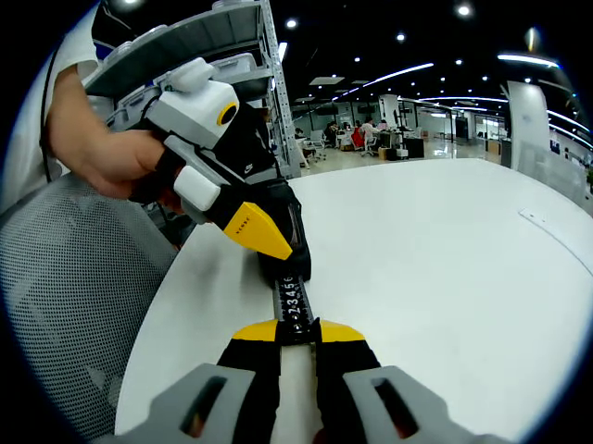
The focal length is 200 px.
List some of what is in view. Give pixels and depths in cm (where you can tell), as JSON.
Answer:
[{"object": "grey mesh chair", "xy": [65, 306]}, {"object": "case", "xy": [296, 263], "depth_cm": 16.2}, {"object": "blade", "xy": [292, 298], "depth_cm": 14.2}]

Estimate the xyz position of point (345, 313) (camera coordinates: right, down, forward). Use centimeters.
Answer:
(3.4, 6.4, 13.6)

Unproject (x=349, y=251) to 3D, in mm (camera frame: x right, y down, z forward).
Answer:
(53, 24, 204)

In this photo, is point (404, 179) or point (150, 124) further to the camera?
point (404, 179)

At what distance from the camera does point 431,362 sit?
81 millimetres

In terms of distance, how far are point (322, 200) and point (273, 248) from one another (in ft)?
0.748

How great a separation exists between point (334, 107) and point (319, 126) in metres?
0.839

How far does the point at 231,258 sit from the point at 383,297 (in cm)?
17.7

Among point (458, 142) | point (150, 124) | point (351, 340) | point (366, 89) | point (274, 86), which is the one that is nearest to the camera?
point (351, 340)

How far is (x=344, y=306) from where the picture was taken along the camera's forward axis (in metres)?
0.142

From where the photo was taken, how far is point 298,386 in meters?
0.090

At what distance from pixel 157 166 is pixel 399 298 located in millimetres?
218

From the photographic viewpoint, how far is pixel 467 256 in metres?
0.150

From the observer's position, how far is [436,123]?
14.333 feet

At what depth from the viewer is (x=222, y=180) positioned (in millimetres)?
131

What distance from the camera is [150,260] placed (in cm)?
21.4

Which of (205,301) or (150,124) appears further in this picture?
(205,301)

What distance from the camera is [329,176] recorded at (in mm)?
502
